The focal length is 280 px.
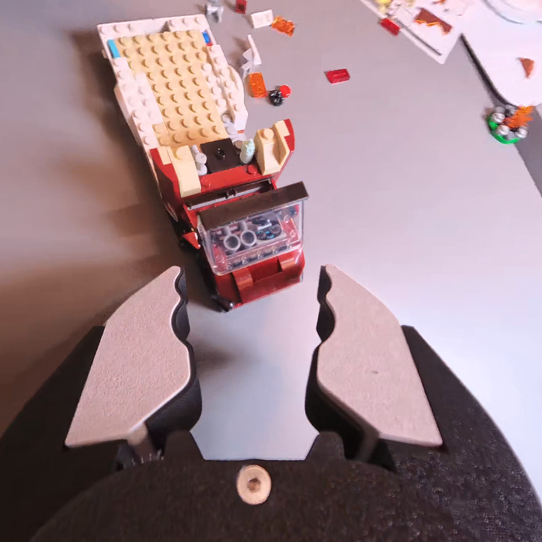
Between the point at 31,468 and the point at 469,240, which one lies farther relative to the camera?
the point at 469,240

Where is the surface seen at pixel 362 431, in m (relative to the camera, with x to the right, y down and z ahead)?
(0.020, 0.036, 0.062)

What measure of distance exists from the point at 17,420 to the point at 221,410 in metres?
0.110

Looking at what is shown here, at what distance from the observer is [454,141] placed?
0.245 m

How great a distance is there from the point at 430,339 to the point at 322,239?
0.102m

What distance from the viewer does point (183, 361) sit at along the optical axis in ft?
0.247

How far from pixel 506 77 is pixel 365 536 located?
14.35 inches

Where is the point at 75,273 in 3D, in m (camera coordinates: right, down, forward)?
(-0.108, 0.002, 0.149)

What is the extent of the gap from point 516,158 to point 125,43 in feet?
1.012

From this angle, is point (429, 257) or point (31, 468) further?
point (429, 257)

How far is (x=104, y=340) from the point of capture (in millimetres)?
81

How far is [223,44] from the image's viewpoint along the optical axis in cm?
20.7

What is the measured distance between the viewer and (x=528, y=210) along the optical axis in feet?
0.823

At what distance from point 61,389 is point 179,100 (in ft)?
0.530

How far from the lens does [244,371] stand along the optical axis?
162 millimetres

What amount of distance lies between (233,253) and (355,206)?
0.115 m

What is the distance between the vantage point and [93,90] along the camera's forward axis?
0.573ft

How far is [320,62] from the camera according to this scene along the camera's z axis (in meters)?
0.227

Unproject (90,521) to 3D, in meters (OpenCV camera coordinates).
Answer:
(-0.029, 0.040, 0.041)

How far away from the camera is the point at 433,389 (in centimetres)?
7.1

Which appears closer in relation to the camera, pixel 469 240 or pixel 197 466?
pixel 197 466
